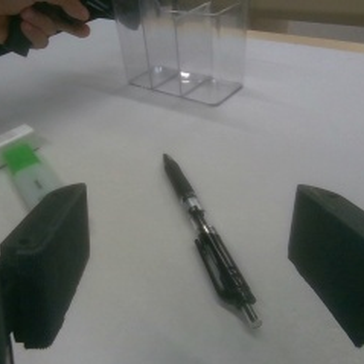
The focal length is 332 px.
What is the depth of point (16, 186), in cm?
26.6
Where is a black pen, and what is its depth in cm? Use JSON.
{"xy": [209, 235], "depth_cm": 19.5}
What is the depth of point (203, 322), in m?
0.165
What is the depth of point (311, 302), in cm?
16.7
